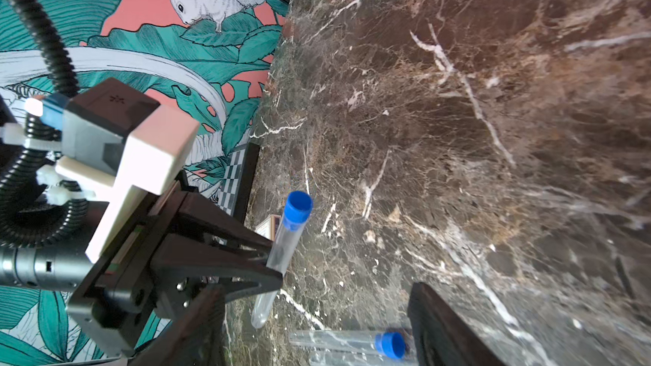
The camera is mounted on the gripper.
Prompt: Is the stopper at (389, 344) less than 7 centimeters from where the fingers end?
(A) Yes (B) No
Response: (B) No

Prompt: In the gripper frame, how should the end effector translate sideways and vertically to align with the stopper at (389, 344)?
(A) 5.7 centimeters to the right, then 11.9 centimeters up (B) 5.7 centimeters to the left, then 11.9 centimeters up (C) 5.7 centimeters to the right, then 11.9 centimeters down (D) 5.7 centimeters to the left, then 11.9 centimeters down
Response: (C) 5.7 centimeters to the right, then 11.9 centimeters down

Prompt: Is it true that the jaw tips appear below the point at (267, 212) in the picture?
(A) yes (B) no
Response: (A) yes

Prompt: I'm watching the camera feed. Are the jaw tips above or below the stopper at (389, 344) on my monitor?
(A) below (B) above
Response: (B) above

